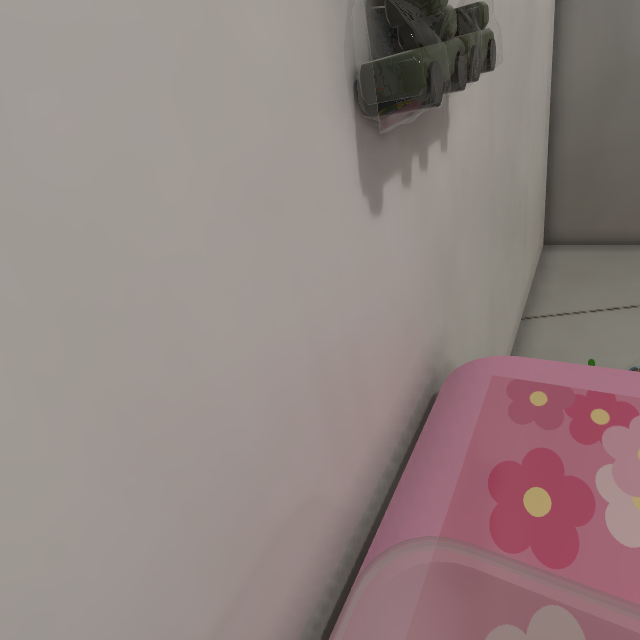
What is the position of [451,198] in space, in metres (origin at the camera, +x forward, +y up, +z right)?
(0.362, 0.105, 0.114)

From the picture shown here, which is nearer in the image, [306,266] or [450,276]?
[306,266]

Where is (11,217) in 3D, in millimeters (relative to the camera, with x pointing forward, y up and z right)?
(90, 22, -66)

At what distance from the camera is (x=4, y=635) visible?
9.7cm

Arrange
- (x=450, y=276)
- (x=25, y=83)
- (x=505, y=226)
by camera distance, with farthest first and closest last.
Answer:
(x=505, y=226)
(x=450, y=276)
(x=25, y=83)

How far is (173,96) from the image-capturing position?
12.1 cm

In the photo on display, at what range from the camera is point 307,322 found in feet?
0.627

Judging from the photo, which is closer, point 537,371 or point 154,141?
point 154,141

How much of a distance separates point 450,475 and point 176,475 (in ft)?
0.656

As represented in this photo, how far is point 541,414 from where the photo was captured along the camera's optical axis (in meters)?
0.301

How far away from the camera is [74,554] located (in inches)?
4.30

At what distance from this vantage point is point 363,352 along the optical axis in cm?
24.4

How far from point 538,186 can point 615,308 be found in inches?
11.44

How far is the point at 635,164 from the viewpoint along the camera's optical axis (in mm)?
903

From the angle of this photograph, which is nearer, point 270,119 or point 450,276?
point 270,119

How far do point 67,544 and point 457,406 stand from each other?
277mm

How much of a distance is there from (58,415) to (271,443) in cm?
9.1

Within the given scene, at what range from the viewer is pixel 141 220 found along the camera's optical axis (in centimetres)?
11.6

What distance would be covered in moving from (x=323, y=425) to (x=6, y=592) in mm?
138

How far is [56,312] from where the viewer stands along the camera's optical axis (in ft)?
0.328

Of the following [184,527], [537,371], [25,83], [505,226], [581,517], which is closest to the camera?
[25,83]

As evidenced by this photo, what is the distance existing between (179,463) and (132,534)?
0.90 inches

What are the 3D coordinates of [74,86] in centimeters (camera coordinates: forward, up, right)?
(9.8, 5.5, -5.8)
